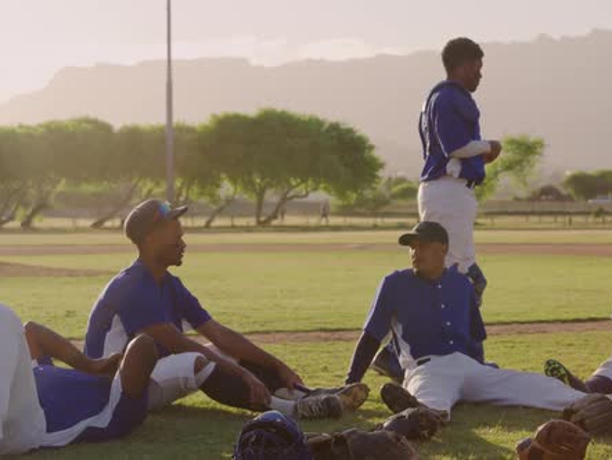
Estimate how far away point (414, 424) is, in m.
6.559
